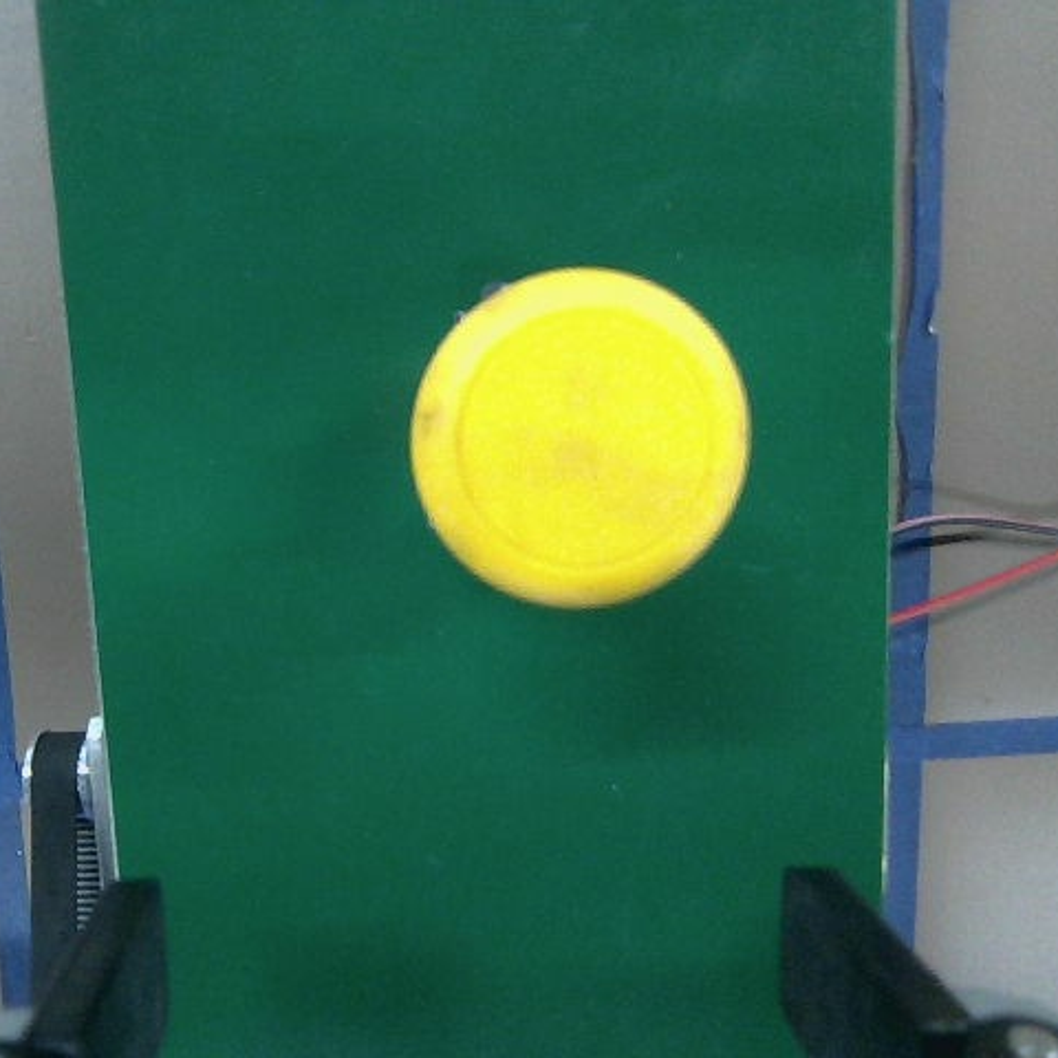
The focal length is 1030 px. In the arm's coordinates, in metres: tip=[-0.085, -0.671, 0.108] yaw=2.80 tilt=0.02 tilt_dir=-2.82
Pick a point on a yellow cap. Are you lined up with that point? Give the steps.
Yellow cap: pixel (580, 433)
Spot straight below the gripper: (448, 811)
Error right in the image ≈ 0.018 m
Error up in the image ≈ 0.071 m
Image right, in the arm's axes = (cos(yaw), sin(yaw)) = (cos(2.80), sin(2.80)) = (-0.942, 0.335)
Image up, in the arm's axes = (-sin(yaw), cos(yaw)) = (-0.335, -0.942)
Move = error right * image right + error up * image up = 0.018 * (-0.942, 0.335) + 0.071 * (-0.335, -0.942) = (-0.041, -0.061) m
New position = tip + move = (-0.085, -0.671) + (-0.041, -0.061) = (-0.126, -0.732) m
Distance to move = sqrt((-0.041)^2 + (-0.061)^2) = 0.073 m
Lined up (within 0.02 m)? 0.073 >= 0.02, so no
